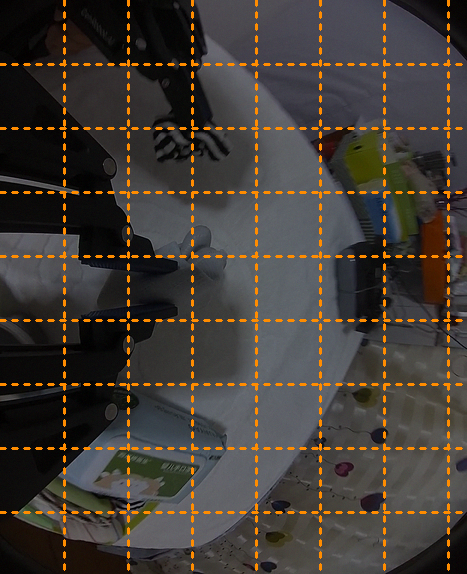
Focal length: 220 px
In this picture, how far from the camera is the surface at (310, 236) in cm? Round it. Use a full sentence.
In camera coordinates, the surface at (310, 236) has a depth of 30 centimeters.
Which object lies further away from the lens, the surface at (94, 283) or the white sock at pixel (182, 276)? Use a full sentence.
Looking at the surface at (94, 283) and the white sock at pixel (182, 276), the one further back is the surface at (94, 283).
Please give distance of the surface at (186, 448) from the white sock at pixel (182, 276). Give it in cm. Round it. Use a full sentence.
The segment joining the surface at (186, 448) and the white sock at pixel (182, 276) has a length of 13 centimeters.
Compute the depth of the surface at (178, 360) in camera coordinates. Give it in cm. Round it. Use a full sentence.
From the lens, the surface at (178, 360) is about 19 centimeters away.
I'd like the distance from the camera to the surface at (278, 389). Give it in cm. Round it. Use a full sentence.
Relative to the camera, the surface at (278, 389) sits at a depth of 27 centimeters.
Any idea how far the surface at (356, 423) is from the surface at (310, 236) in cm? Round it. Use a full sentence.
From the surface at (356, 423) to the surface at (310, 236) it is 45 centimeters.
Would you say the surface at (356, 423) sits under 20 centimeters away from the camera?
no
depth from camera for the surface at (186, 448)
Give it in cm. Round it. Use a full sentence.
The image puts the surface at (186, 448) at a depth of 13 centimeters.
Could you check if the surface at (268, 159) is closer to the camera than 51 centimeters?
yes
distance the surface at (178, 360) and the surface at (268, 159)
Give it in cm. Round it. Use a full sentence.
The direct distance between the surface at (178, 360) and the surface at (268, 159) works out to 26 centimeters.
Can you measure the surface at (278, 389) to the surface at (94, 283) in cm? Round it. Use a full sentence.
Between the surface at (278, 389) and the surface at (94, 283), the distance is 25 centimeters.
